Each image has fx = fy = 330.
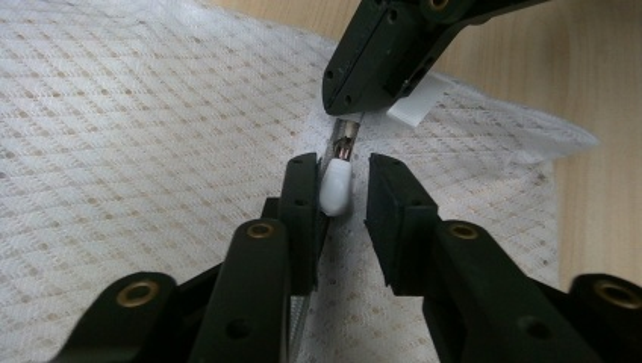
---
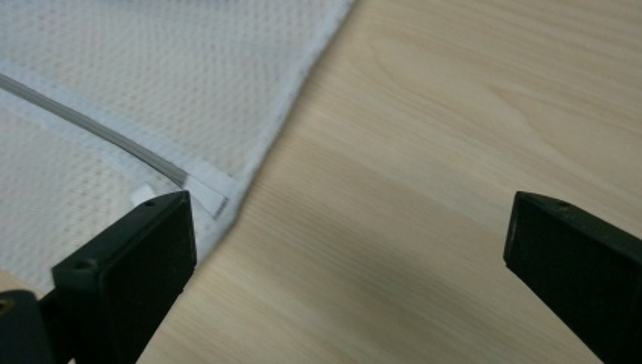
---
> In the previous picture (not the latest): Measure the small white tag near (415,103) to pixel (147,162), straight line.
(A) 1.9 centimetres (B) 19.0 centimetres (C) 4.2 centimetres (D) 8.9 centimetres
D
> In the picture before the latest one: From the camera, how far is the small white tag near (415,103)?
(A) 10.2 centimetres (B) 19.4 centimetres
A
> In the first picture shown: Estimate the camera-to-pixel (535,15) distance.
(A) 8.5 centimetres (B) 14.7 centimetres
B
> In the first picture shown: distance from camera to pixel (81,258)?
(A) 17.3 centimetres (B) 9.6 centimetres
B
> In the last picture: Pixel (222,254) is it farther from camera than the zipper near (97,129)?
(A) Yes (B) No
B
